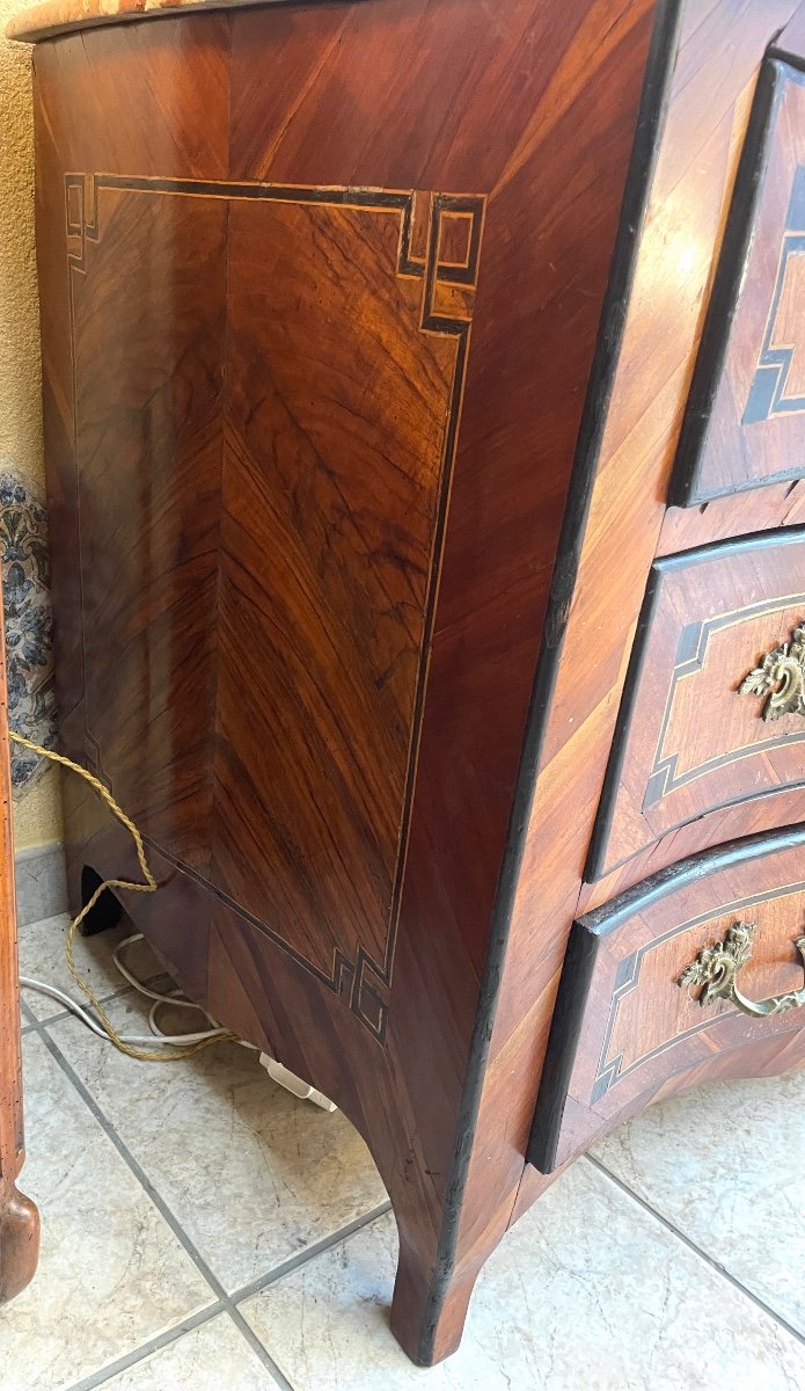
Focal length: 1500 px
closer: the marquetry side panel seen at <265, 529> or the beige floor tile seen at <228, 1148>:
The marquetry side panel.
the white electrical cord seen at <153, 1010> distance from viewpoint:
109.3 cm.
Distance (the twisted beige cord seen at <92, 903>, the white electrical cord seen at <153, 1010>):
9.0 cm.
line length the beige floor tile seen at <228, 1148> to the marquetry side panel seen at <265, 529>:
42.6 cm.
